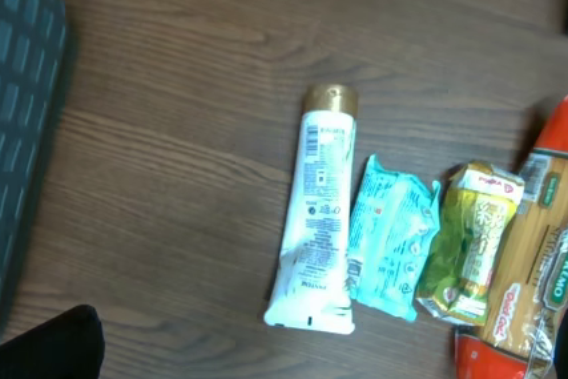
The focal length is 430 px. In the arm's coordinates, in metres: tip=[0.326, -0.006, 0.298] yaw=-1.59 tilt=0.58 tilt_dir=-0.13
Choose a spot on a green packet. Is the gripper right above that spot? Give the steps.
Green packet: at (395, 209)
Spot straight below the gripper: (296, 256)
Gap right in the image ~ 0.087 m
Gap up in the image ~ 0.042 m
Image right, in the arm's axes = (cos(yaw), sin(yaw)) = (cos(-1.59), sin(-1.59)) = (-0.019, -1.000)
Image up, in the arm's axes = (-sin(yaw), cos(yaw)) = (1.000, -0.019)
Move = gap right * image right + gap up * image up = 0.087 * (-0.019, -1.000) + 0.042 * (1.000, -0.019) = (0.040, -0.088) m
New position = tip + move = (0.326, -0.006) + (0.040, -0.088) = (0.366, -0.094) m
Distance to move = sqrt(0.040**2 + (-0.088)**2) = 0.097 m
Lined up (within 0.02 m)? 0.097 >= 0.02, so no
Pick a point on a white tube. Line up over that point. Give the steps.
White tube: at (310, 298)
Spot straight below the gripper: (296, 256)
Gap right in the image ~ 0.012 m
Gap up in the image ~ -0.035 m
Image right, in the arm's axes = (cos(yaw), sin(yaw)) = (cos(-1.59), sin(-1.59)) = (-0.019, -1.000)
Image up, in the arm's axes = (-sin(yaw), cos(yaw)) = (1.000, -0.019)
Move = gap right * image right + gap up * image up = 0.012 * (-0.019, -1.000) + (-0.035) * (1.000, -0.019) = (-0.035, -0.011) m
New position = tip + move = (0.326, -0.006) + (-0.035, -0.011) = (0.291, -0.017) m
Distance to move = sqrt((-0.035)**2 + (-0.011)**2) = 0.037 m
Lined up before moving (within 0.02 m)? 0.037 >= 0.02, so no
